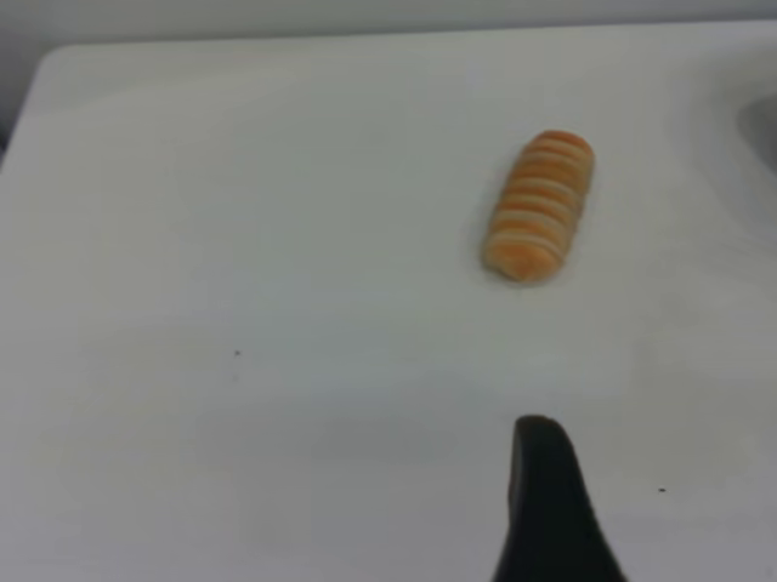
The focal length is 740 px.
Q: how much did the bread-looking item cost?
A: Can't tell from a photo
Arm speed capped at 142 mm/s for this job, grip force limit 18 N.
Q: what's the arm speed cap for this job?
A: 142 mm/s
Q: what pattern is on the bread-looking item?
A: It has paler bands running across its orange-brown surface.
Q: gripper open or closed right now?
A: Can't tell from this view
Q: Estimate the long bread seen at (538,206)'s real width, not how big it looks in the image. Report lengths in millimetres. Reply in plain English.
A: Around 64 mm across.
